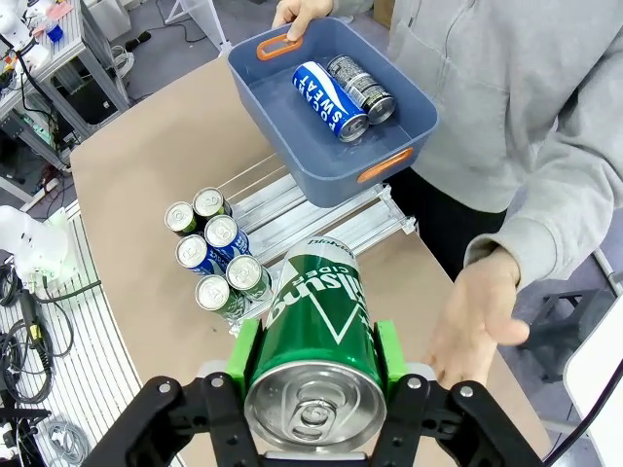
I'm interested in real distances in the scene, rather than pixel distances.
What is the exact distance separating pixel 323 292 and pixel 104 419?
859 mm

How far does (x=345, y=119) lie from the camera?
436mm

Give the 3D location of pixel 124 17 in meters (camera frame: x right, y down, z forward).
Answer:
(-1.495, -1.793, 2.108)

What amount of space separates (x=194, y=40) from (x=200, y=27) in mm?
105

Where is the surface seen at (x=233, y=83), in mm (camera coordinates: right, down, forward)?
(-192, -392, 791)

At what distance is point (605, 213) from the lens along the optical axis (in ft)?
0.98

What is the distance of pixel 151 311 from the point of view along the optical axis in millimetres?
627

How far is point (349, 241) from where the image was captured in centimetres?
63.4

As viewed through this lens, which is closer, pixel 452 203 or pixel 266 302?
pixel 266 302

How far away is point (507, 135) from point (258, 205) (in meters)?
0.46

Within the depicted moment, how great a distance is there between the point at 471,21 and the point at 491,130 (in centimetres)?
16.1

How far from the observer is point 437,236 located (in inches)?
29.42

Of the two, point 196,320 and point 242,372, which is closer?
point 242,372

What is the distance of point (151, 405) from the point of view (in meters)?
0.09

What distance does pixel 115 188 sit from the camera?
0.72 meters

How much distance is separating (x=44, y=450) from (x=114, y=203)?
74.4 centimetres

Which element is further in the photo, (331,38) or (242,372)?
(331,38)

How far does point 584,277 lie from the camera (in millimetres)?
1436

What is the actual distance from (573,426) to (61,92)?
3012mm

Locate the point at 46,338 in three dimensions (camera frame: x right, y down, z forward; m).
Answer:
(-0.732, 0.266, 0.746)

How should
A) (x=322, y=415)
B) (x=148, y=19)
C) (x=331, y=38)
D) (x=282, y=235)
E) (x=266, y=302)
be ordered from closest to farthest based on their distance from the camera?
(x=322, y=415)
(x=331, y=38)
(x=266, y=302)
(x=282, y=235)
(x=148, y=19)

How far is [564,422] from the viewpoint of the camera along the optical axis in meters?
0.72

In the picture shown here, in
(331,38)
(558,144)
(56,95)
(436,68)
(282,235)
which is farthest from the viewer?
(56,95)
